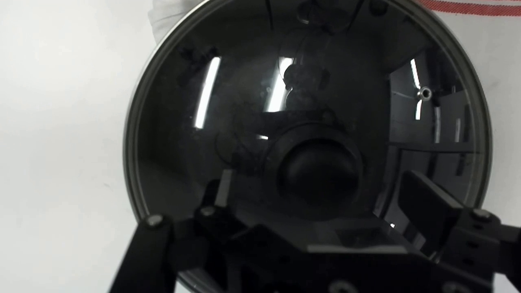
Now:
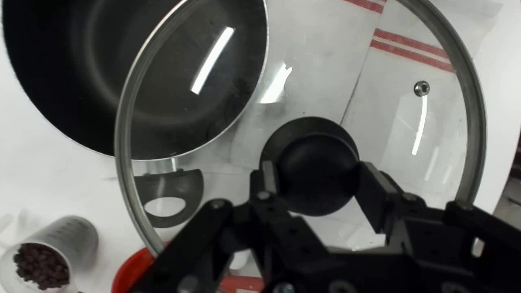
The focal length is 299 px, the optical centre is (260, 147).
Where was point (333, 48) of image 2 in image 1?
[494, 78]
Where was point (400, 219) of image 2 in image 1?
on the gripper
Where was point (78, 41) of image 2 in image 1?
[195, 169]
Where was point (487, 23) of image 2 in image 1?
out of view
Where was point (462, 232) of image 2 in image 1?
on the gripper
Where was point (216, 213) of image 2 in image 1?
on the gripper
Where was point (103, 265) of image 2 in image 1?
out of view
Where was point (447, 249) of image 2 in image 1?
on the gripper
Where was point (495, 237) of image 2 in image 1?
on the gripper
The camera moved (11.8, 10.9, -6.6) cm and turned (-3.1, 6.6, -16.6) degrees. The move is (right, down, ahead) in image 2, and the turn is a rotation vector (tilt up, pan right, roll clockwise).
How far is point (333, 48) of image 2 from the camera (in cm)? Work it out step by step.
In image 1: (494, 78)
Lens distortion: small
With the camera's turn undone = (494, 78) rotated by (3.1, -6.6, 16.6) degrees = (456, 128)
Shift in x = 456 - 333 = 123 px
Pixels from centre = 456 - 260 = 196 px
Depth = (focal length * move right - pixels from centre * move ahead) / shift = (299 * 11.8 - 196 * (-6.6)) / 123 = (3528.2 - (-1293.6)) / 123 = 4821.8 / 123 = 39.2 cm
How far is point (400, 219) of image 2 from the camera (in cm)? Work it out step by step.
In image 1: it moves with the camera, so can't triangulate
Depth ≈ 10.8 cm
